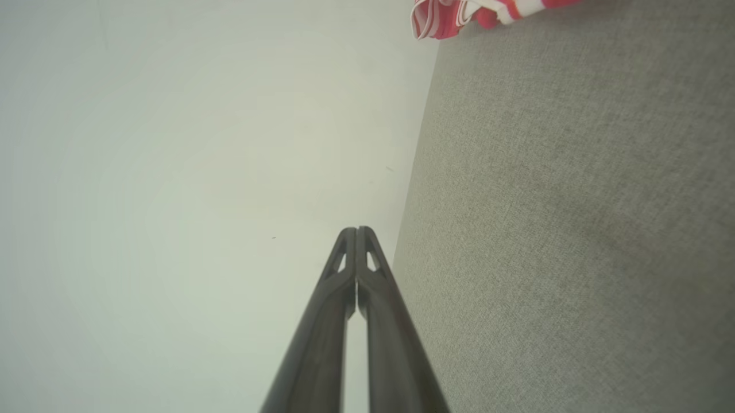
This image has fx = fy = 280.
How far is pixel (107, 20) from me, looking through this camera? (in millimetres) About 366 mm.
How far is pixel (132, 20) from me, looking through this camera? (in millimetres) About 372 mm.
How far is pixel (62, 15) from me, looking through this camera? (in millimetres) About 338 mm.
